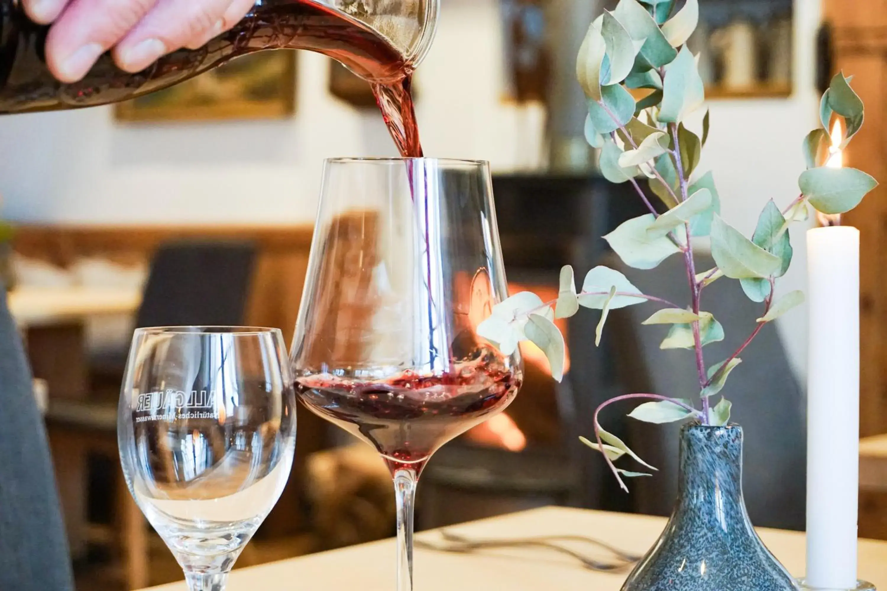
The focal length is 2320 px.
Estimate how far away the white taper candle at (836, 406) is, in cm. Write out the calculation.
Opposite edges: (834, 225), (831, 588)
Physical span ≈ 14.9 cm
Apparent span = √((834 − 831)² + (588 − 225)²) = 363 px
Depth = focal length × physical span ÷ apparent span = 2320 × 14.9 ÷ 363 = 95.2 cm
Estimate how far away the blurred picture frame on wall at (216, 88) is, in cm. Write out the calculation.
Opposite edges: (114, 109), (295, 102)
Physical span ≈ 35.3 cm
Apparent span = √((295 − 114)² + (109 − 102)²) = 181 px
Depth = focal length × physical span ÷ apparent span = 2320 × 35.3 ÷ 181 = 452.5 cm
